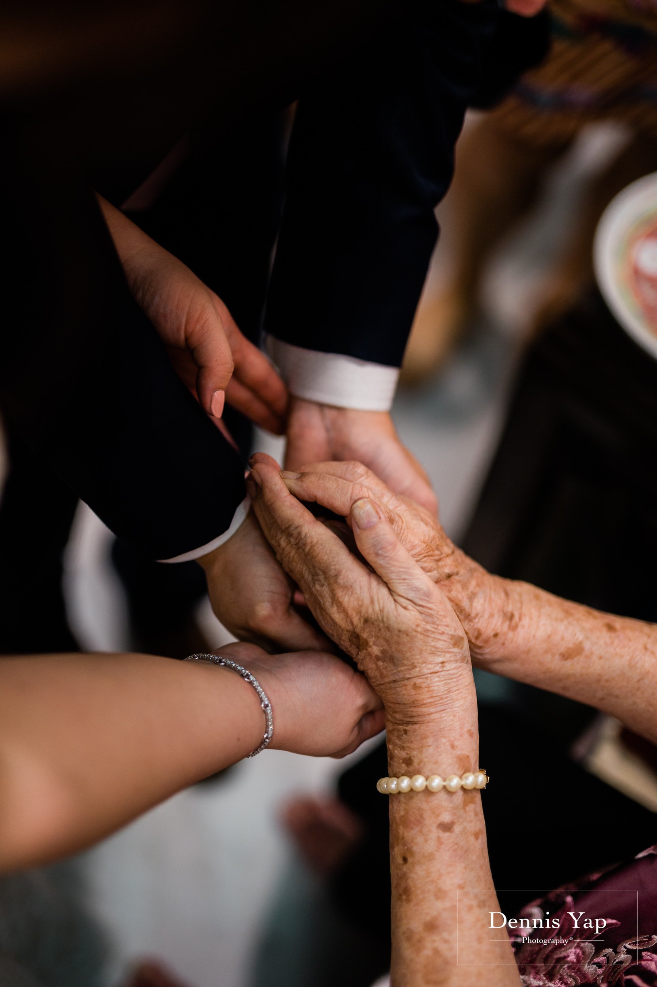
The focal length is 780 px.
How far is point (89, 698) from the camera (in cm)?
32.1
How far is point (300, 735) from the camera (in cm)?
41.9
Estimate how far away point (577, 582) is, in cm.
70.0
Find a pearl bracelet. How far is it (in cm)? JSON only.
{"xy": [433, 783], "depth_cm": 39.8}
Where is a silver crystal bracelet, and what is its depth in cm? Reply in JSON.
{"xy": [251, 682], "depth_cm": 40.4}
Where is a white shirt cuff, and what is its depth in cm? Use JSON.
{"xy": [334, 377], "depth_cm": 51.6}
